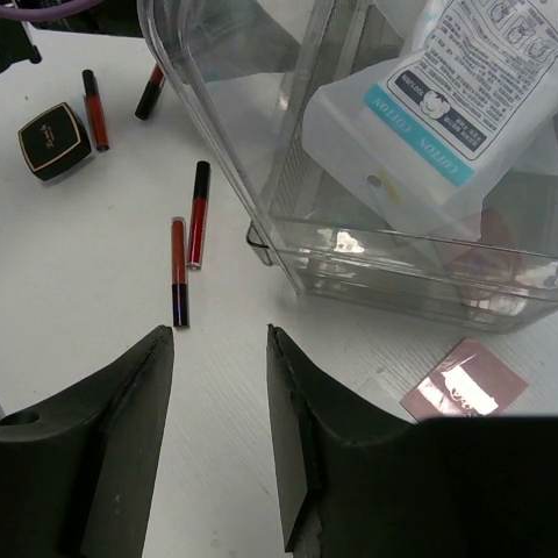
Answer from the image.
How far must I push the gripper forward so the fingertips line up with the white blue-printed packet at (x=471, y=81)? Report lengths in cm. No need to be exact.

about 12 cm

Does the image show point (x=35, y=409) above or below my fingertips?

below

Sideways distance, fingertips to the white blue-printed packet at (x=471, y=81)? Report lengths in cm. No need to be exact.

right by 11 cm

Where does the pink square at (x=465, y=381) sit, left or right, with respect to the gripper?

right

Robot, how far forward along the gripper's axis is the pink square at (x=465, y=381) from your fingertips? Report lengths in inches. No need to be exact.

about 3 in

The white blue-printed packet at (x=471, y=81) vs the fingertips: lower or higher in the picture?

higher

